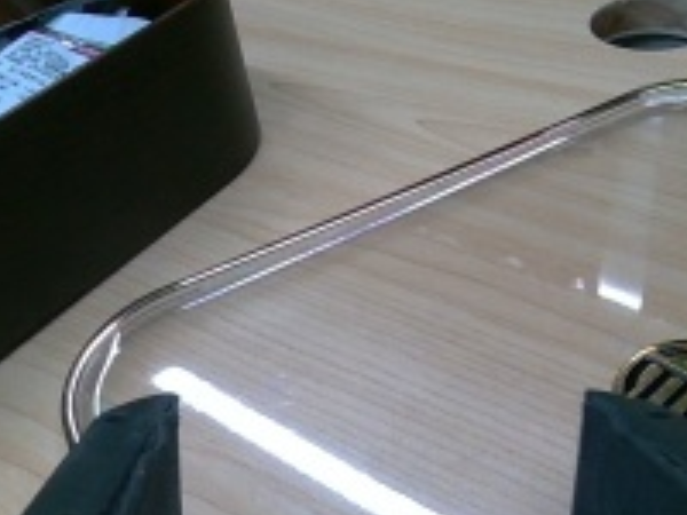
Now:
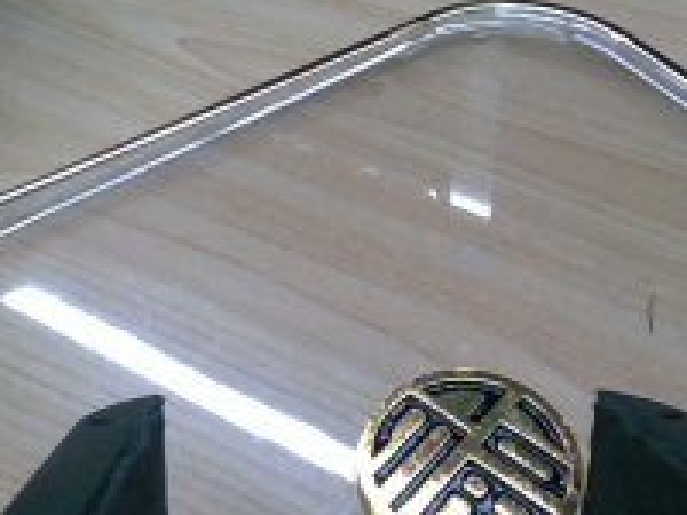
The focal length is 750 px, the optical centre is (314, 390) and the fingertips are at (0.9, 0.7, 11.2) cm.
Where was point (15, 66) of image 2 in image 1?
[290, 145]
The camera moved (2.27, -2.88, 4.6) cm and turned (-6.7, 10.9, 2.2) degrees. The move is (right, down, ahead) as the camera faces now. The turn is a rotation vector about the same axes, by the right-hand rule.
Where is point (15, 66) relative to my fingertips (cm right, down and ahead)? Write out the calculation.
Same point in image 1: (290, 145)
Lens distortion: small
With the camera's turn undone = (290, 145) rotated by (6.7, -10.9, -2.2) degrees = (128, 39)
Parallax in x = 128 − 15 = 113 px
Pixels from centre = 128 − 314 = -186 px
Depth = (focal length × move right − pixels from centre × move ahead) / parallax = (750 × 2.27 − (-186) × 4.6) / 113 = (1702.5 − (-855.6)) / 113 = 2558.1 / 113 = 22.6 cm
Right of the camera = (x − centre x) × depth / focal length = (15 − 314) × 22.6 / 750 = -9.0 cm
Down from the camera = (y − centre y) × depth / focal length = (66 − 390) × 22.6 / 750 = -9.8 cm
Offset = (right, down, depth) − fingertips = (-9.0, -9.8, 22.6) − (0.9, 0.7, 11.2) = (-9.9, -10.5, 11.4) cm
Would closing now pinch that exact spot? no
